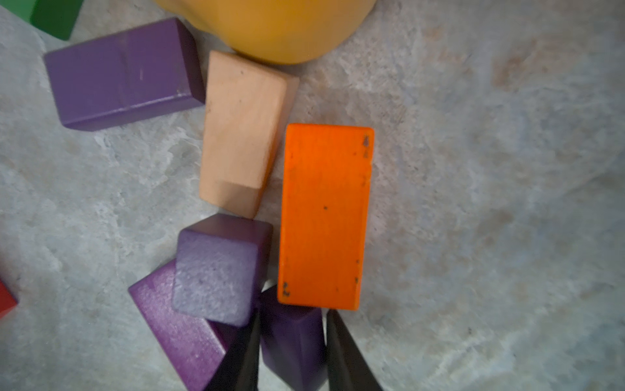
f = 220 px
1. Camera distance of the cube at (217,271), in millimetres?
75 mm.
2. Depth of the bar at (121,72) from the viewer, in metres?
0.086 m.
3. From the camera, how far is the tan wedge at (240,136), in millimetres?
85 mm.
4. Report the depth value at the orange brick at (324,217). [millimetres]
73 mm.
